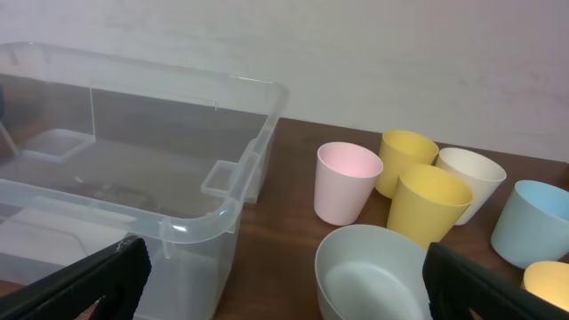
Hit the yellow bowl located at 546,275 from its right side, as seen in the image: would it move toward the picture's middle? Yes.
Which half of the photo, right or left, would you crop off to get rid of the part of the white bowl located at 370,260? Right.
If you stood behind the camera looking the way it points, which hand would be on the side of the yellow bowl located at 546,275: left or right? Right.
